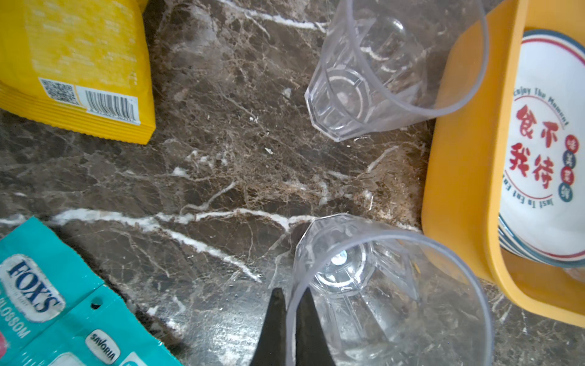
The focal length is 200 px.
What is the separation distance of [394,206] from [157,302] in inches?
8.16

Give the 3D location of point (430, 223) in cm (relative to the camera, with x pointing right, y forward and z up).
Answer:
(12.0, 17.4, -3.2)

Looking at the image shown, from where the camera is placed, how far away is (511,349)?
0.722 ft

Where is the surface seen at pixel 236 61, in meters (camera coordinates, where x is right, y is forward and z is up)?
(-0.044, 0.167, 0.093)

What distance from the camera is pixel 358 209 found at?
186 mm

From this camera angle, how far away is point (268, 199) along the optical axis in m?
0.168

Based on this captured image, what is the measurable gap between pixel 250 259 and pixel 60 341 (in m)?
0.115

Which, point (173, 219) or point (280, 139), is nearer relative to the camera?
point (173, 219)

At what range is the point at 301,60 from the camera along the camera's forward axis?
0.591 feet

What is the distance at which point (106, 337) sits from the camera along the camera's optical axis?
0.129 m

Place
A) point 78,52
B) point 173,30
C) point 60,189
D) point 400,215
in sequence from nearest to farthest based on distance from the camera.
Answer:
point 78,52, point 60,189, point 173,30, point 400,215

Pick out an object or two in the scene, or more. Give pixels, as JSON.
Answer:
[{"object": "clear ribbed cup", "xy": [379, 285]}]

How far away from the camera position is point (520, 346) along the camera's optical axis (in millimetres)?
223

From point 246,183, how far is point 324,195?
0.067 metres

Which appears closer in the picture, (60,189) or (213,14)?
(60,189)

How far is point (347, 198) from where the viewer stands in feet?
0.603

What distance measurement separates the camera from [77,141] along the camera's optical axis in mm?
140

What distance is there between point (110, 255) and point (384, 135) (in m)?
0.238
